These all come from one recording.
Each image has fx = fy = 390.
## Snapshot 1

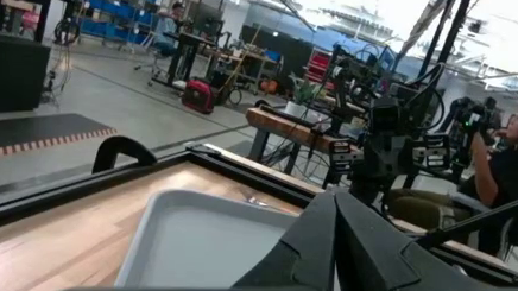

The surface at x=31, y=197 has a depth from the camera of 0.5 meters.
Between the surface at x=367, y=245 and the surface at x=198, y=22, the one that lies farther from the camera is the surface at x=198, y=22.
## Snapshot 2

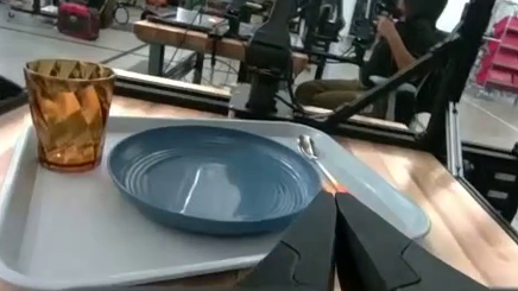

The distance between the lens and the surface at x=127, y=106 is 0.7 meters.
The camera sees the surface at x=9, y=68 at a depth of 3.5 meters.
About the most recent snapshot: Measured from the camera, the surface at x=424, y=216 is 0.5 meters away.
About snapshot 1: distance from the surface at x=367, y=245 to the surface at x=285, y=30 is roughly 5.9 meters
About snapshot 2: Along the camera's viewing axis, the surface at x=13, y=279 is 0.3 meters out.
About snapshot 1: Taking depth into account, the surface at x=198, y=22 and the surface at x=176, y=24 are 0.3 meters apart.
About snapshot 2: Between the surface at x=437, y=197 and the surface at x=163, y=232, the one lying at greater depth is the surface at x=437, y=197.
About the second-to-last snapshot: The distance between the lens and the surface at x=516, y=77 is 4.7 meters.
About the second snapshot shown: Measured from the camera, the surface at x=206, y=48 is 1.8 meters away.
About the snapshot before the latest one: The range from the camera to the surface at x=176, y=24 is 5.9 meters.
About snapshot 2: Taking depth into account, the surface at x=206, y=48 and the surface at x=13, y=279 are 1.6 meters apart.
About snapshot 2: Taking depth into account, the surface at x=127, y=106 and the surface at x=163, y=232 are 0.4 meters apart.
